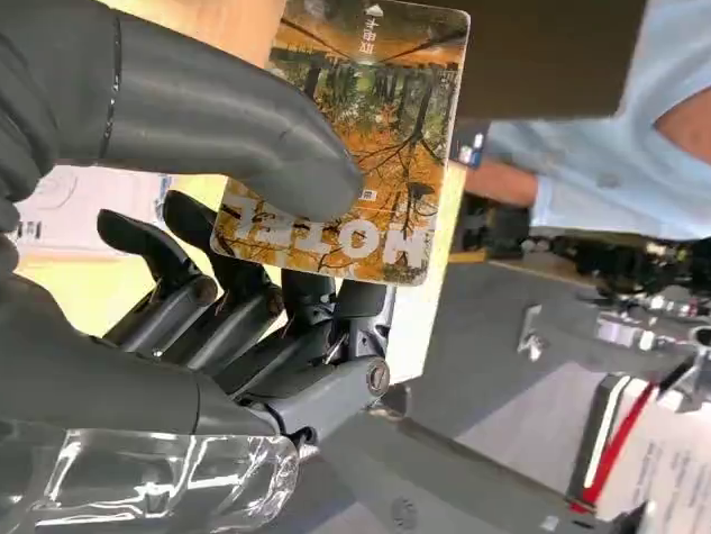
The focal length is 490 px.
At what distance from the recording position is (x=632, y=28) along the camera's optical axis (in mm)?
236

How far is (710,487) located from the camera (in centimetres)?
585.7

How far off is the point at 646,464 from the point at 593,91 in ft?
24.54

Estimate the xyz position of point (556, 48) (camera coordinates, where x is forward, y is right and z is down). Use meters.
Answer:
(0.273, 0.113, -0.122)

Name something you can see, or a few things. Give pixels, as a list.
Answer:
- card (363, 143)

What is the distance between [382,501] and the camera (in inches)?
55.05

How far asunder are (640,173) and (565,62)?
24.24 inches

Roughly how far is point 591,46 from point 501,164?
2.063ft

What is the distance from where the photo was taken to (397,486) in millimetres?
1362

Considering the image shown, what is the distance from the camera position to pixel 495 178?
85.7 cm

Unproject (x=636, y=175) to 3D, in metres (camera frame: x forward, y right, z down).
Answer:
(0.783, 0.451, -0.146)

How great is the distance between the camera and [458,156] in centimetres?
62.8

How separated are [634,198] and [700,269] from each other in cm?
124.9

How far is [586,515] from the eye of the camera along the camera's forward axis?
1.23 m

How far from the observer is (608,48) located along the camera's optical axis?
0.25 m
